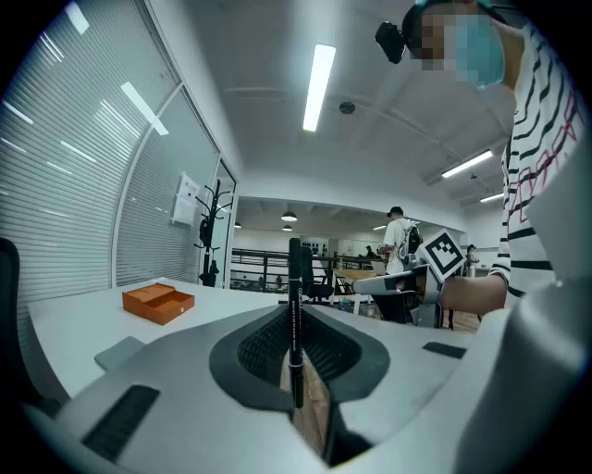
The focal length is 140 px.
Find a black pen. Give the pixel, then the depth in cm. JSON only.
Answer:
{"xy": [294, 279], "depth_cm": 10.5}

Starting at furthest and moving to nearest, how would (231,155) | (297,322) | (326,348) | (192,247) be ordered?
1. (231,155)
2. (192,247)
3. (297,322)
4. (326,348)

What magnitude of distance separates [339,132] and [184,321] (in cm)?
358.3

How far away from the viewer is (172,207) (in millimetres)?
1014

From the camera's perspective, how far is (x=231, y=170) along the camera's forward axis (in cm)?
223.7

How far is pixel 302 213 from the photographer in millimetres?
4515

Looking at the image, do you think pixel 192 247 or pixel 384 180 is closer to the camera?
pixel 192 247

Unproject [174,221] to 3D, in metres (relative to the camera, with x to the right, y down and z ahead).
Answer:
(-1.108, -0.147, 1.063)

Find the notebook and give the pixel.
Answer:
(121,353)

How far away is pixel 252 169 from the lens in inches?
111.17

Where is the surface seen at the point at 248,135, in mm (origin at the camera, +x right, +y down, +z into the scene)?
(-967, -2152, 2502)

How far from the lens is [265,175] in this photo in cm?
283.1

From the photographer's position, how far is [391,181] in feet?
9.812

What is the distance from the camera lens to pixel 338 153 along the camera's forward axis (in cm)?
293.0

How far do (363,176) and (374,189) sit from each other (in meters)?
0.386

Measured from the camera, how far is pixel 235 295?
0.861 meters

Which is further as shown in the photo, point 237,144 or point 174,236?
point 237,144

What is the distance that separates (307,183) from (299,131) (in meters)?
1.121

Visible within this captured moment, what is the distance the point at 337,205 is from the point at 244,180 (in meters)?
2.048

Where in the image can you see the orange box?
[159,303]
